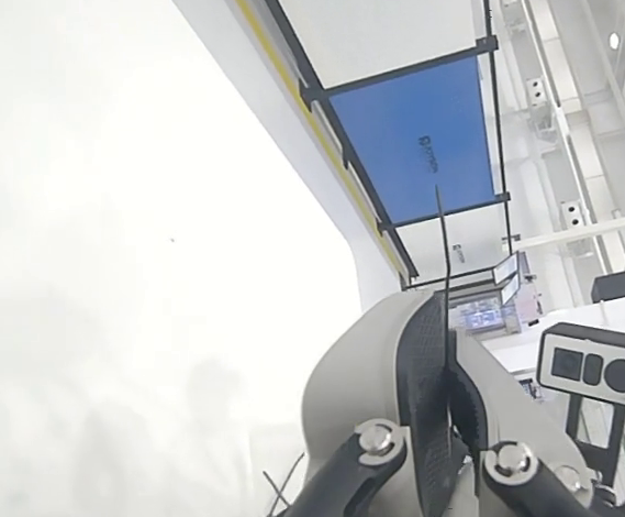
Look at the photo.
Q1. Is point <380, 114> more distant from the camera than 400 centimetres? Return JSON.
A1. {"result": false}

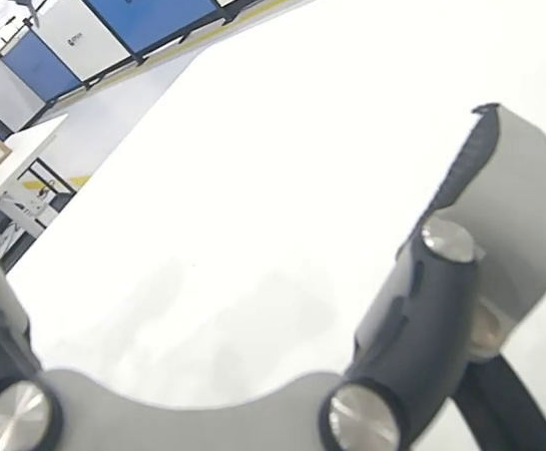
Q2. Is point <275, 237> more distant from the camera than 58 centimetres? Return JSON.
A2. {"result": false}

